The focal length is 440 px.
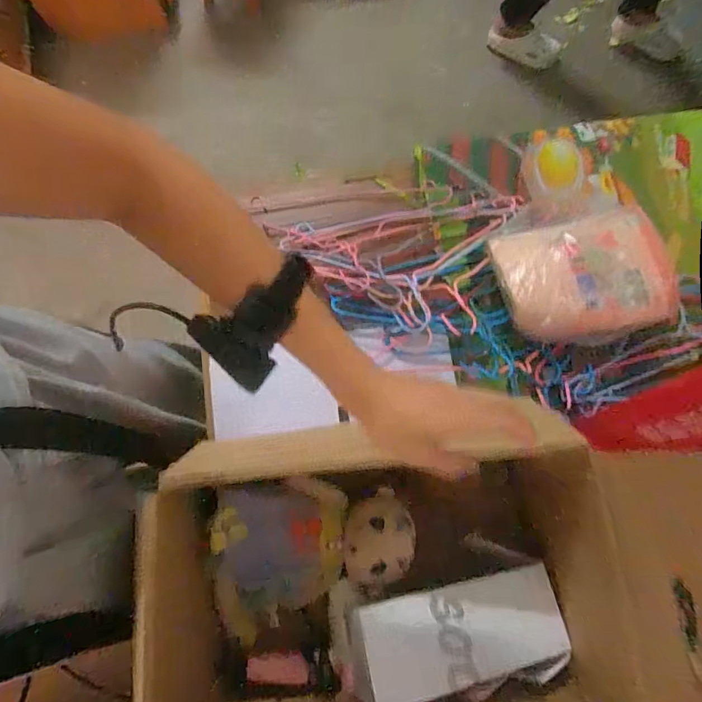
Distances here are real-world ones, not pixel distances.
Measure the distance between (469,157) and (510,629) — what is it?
0.746 m

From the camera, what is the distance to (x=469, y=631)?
1.668ft

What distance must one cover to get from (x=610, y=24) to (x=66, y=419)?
192.9cm

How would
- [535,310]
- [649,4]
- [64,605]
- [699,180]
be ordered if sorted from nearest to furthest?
[64,605] → [535,310] → [699,180] → [649,4]

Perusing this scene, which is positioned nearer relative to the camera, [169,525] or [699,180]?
[169,525]

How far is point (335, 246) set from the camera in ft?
2.409

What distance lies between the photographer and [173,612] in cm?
48.2

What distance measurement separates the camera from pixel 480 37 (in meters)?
1.503

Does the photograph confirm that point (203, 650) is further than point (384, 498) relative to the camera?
No

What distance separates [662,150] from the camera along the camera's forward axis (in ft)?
2.561

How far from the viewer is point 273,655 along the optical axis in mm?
564

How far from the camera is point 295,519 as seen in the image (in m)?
0.547

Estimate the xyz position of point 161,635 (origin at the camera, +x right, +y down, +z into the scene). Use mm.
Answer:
(-201, 302, 469)

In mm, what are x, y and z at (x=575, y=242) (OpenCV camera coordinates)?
(344, -166, 678)

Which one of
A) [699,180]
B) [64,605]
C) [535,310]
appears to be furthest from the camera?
[699,180]

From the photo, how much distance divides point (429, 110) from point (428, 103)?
0.023m

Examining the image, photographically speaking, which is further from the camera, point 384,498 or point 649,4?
point 649,4

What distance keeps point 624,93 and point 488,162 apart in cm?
126.6

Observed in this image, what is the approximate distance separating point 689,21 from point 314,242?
1559 mm

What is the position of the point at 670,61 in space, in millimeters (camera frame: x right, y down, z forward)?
(1080, -978, 1495)

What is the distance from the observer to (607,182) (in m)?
0.775

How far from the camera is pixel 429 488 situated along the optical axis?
58.3 centimetres

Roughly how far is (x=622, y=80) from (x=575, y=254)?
1.393 metres
